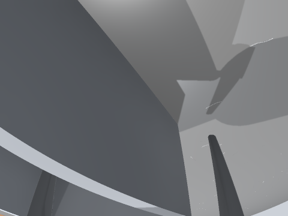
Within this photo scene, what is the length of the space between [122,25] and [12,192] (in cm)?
14.3

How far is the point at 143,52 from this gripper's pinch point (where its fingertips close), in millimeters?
55

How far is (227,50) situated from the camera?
95mm

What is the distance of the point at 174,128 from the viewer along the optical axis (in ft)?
0.424

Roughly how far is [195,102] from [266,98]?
2.20 inches

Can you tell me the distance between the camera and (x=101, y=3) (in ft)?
0.246

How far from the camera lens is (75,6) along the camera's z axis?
69mm

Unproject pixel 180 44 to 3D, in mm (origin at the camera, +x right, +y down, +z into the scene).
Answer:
(18, -32, 92)

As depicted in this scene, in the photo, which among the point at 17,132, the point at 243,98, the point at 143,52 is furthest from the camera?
the point at 243,98

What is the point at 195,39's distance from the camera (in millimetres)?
90

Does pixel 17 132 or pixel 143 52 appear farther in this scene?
pixel 143 52

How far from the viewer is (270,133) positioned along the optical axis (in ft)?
0.527

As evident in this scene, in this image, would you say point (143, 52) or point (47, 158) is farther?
point (143, 52)

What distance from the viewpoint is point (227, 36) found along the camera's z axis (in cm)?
8.8

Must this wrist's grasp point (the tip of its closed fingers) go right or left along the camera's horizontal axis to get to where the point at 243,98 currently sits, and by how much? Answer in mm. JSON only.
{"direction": "right", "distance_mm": 74}

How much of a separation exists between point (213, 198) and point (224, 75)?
292mm

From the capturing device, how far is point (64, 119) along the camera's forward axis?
0.045 metres

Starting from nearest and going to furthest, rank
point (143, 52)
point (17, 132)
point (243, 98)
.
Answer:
1. point (17, 132)
2. point (143, 52)
3. point (243, 98)

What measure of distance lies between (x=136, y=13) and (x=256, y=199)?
0.516m

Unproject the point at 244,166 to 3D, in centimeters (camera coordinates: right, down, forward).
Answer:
(12.5, 7.3, 21.4)

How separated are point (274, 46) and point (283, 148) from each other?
158 millimetres

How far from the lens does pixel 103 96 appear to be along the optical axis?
6.5cm

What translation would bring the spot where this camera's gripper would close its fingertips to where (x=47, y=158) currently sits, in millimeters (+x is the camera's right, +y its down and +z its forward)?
(-15, -8, -88)

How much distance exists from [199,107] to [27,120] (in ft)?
0.366

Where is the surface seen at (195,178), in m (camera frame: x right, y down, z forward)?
(0.065, 0.089, 0.229)
